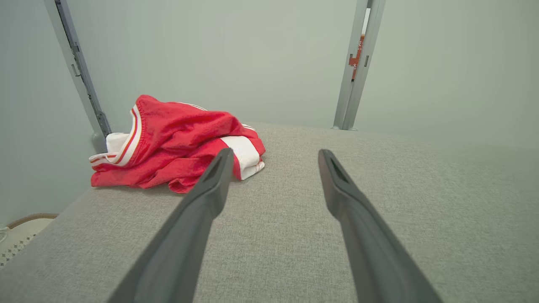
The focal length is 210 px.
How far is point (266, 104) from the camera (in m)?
0.780
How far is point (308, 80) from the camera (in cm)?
72.2
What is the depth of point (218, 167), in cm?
9.2
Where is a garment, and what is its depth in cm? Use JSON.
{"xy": [168, 143], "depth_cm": 28.0}
